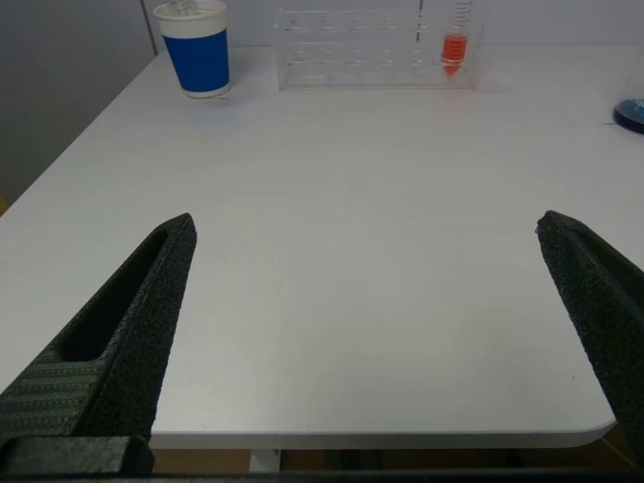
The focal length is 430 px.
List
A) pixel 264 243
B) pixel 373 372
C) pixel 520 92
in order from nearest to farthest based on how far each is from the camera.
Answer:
pixel 373 372, pixel 264 243, pixel 520 92

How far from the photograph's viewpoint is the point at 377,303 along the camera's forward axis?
0.27 meters

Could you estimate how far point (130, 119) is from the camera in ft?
1.60

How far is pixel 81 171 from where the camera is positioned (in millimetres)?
410

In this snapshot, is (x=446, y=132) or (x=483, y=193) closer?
(x=483, y=193)

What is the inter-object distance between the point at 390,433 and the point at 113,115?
0.46 m

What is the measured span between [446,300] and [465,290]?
0.02 metres

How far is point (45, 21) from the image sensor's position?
0.69 metres

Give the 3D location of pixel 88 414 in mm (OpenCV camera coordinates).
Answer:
(-36, 27, 68)

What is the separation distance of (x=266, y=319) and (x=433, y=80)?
397 millimetres

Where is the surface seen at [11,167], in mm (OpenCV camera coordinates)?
(-655, -157, 931)

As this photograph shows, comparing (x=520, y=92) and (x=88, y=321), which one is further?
(x=520, y=92)

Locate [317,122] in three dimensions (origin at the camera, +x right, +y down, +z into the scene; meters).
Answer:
(-0.004, -0.128, 0.466)

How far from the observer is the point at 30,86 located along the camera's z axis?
2.574 ft

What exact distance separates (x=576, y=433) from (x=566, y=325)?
0.216ft

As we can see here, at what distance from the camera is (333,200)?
0.36 m

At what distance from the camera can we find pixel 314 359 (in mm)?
247

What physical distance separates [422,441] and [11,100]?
3.064ft

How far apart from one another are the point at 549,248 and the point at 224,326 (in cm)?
20.0

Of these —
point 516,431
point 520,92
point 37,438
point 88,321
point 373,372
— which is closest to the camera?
point 37,438

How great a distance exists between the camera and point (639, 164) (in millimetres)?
379

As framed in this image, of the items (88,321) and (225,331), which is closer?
(88,321)

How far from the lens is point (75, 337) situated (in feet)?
0.27
